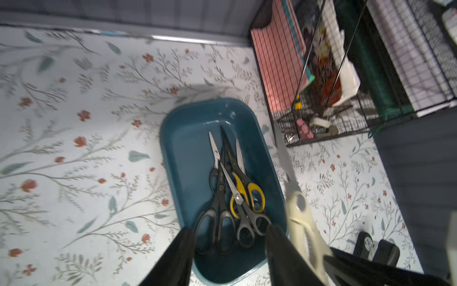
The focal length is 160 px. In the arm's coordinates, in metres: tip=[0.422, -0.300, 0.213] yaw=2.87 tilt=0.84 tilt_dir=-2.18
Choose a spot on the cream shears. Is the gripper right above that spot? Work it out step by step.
Cream shears: pixel (300, 218)
Where the gripper would land: (189, 210)
Gap right in the picture ≈ 0.076 m
Gap up in the picture ≈ 0.002 m
Picture right, in the arm's axes = (cos(yaw), sin(yaw)) = (cos(2.87), sin(2.87)) = (-0.963, 0.268)
Picture up, in the arm's axes = (-sin(yaw), cos(yaw)) = (-0.268, -0.963)
Move = gap right × picture right + gap up × picture up = 0.076 × (-0.963, 0.268) + 0.002 × (-0.268, -0.963) = (-0.074, 0.018) m
Goal = tip + move = (0.422, -0.300) + (-0.074, 0.018) = (0.348, -0.282) m
Length of the move = √((-0.074)² + 0.018²) = 0.076 m
Lined up (within 0.02 m)? 0.076 ≥ 0.02, so no
